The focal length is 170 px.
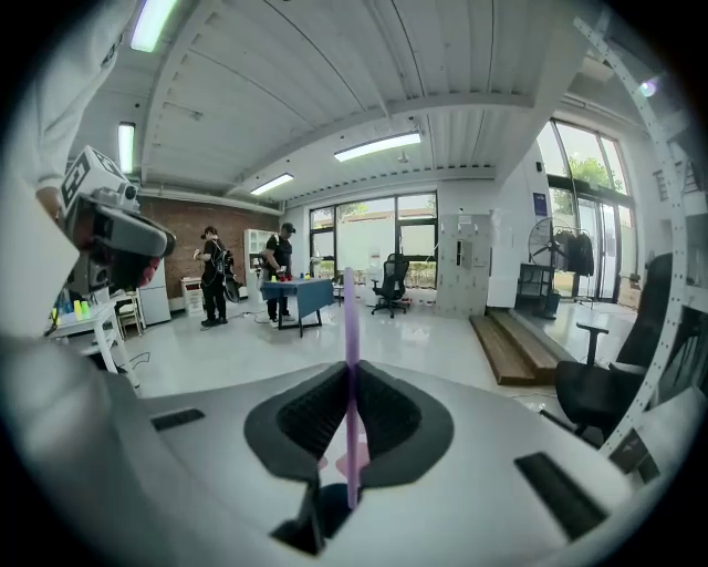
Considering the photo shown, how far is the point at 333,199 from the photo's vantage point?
160.14 inches

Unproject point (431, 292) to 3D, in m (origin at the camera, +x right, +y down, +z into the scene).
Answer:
(1.512, 0.237, 3.031)

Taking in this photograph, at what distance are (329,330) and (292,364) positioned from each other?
2.920 feet

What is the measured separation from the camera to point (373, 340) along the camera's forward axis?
2.074 meters

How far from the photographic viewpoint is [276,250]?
2198 millimetres

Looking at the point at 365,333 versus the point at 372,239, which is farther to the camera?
the point at 372,239

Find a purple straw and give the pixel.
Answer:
(349, 321)

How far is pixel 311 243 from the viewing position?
4.705 meters

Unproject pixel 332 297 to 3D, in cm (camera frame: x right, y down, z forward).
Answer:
(-32.2, 25.7, 253.8)

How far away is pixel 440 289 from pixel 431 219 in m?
1.557

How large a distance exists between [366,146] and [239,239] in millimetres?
3828

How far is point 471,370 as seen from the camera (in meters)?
1.301

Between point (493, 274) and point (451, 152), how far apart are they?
2.157m

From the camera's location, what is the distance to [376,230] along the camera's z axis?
151.18 inches

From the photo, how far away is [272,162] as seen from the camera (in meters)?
2.239

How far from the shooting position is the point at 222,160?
2.068 meters

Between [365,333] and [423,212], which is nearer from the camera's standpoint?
[365,333]

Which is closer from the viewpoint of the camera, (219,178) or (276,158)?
(276,158)

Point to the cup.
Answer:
(331,511)
